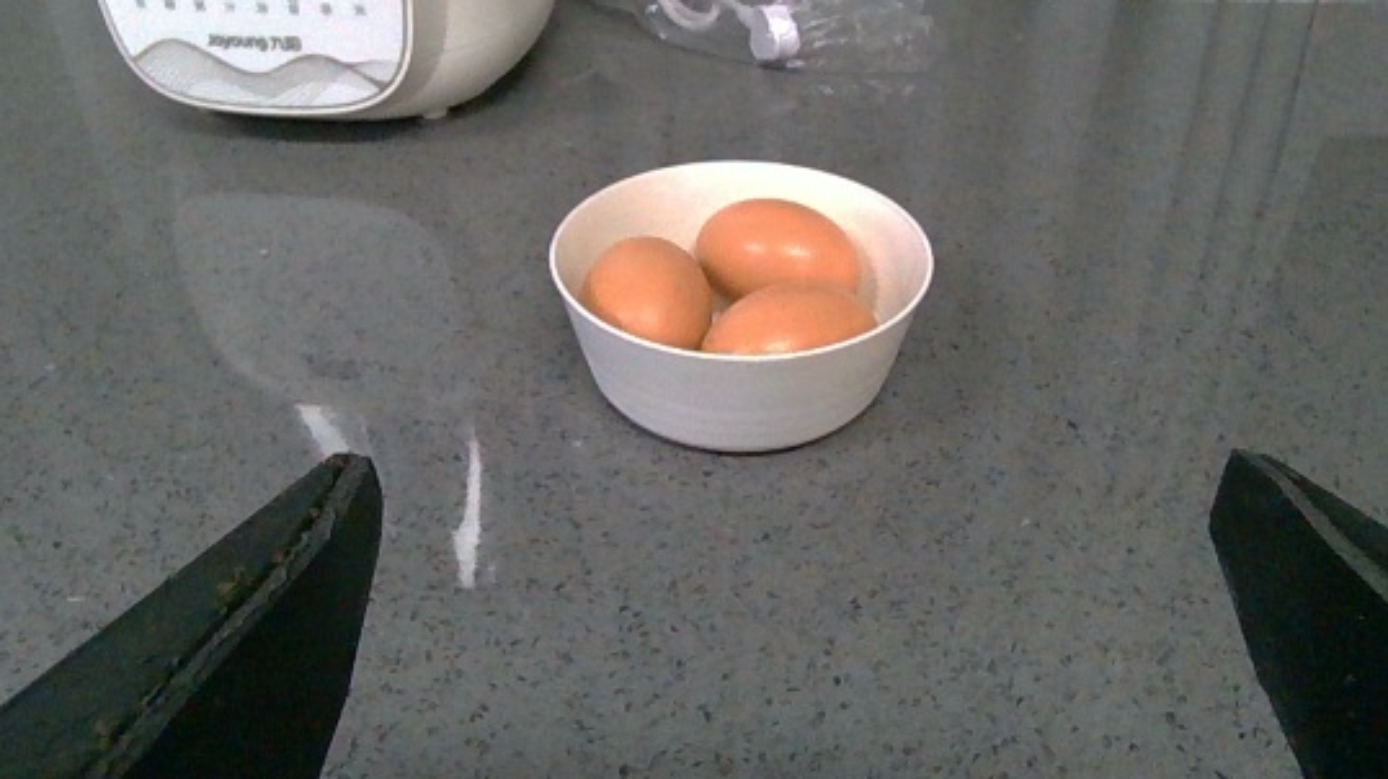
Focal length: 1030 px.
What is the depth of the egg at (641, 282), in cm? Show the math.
Real size: about 4.1 cm
Opposite edges: (596, 260), (709, 317)
Size in pixels = sqrt((709 - 596)^2 + (317 - 260)^2) = 127 px
Distance from the camera = focal length * real size / size in pixels = 1030 * 4.1 / 127 = 33.3 cm
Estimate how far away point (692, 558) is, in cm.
27.4
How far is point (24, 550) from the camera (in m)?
0.276
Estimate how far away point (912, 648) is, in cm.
24.9
